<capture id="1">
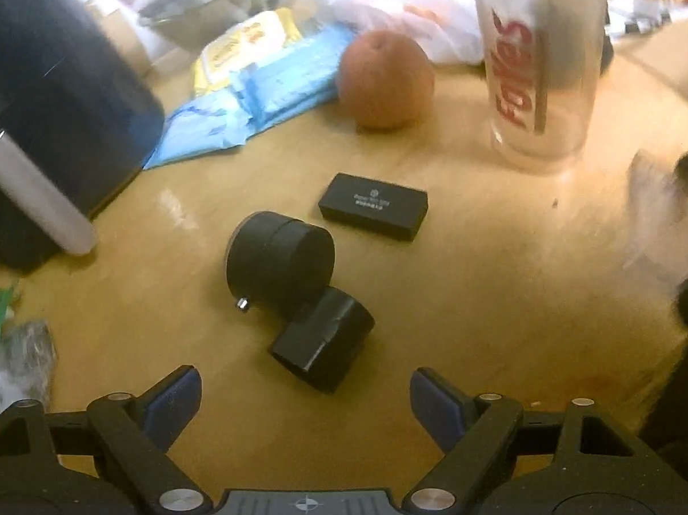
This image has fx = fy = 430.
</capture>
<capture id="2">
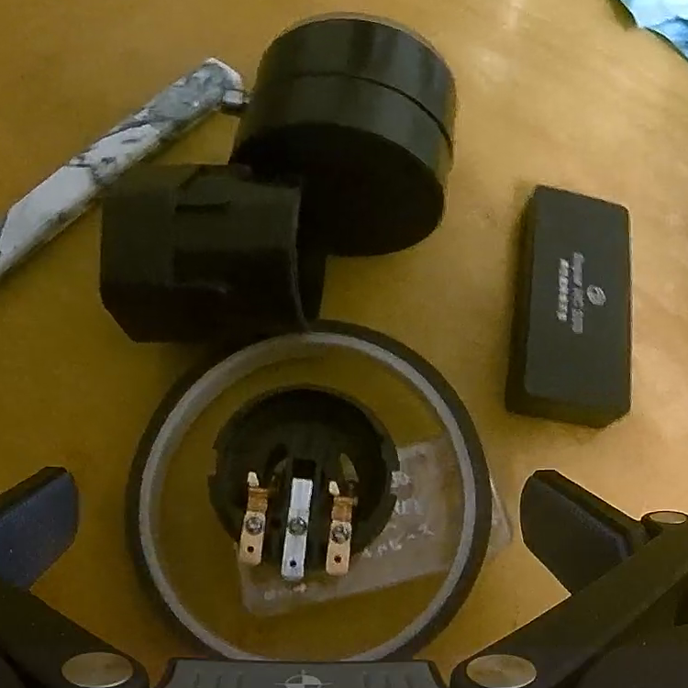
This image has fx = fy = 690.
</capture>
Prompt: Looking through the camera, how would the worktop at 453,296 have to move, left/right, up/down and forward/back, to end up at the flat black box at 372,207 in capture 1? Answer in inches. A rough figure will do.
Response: 2 in to the left, 2 in up, 1 in forward

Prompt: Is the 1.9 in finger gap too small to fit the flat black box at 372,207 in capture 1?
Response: no

